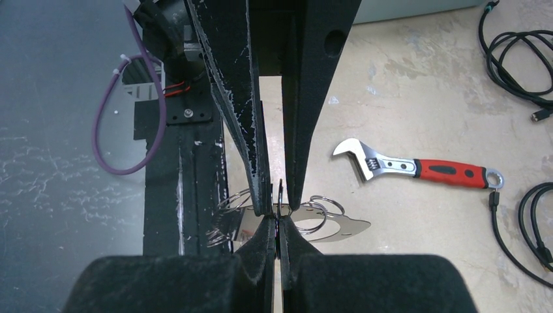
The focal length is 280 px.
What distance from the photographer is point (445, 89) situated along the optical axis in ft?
1.58

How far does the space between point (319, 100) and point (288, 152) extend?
28 mm

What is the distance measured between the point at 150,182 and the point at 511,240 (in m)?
0.51

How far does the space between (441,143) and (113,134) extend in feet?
1.64

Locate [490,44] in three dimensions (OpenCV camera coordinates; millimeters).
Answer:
(392, -218, 525)

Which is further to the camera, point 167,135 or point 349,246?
point 167,135

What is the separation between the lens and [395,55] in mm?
503

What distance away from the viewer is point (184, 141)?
0.42m

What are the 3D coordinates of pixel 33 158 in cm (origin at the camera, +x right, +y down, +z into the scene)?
(-35.1, -0.3, 39.5)

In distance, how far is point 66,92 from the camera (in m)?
0.43

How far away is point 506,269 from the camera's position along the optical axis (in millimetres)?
378

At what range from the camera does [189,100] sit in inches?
17.18

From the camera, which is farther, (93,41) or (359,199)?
(93,41)

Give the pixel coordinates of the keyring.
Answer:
[280,194]

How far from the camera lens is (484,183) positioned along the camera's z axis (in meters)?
0.41

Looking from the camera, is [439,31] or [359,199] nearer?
[359,199]

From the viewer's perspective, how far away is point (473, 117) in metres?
0.46

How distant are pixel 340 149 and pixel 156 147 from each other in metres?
0.25
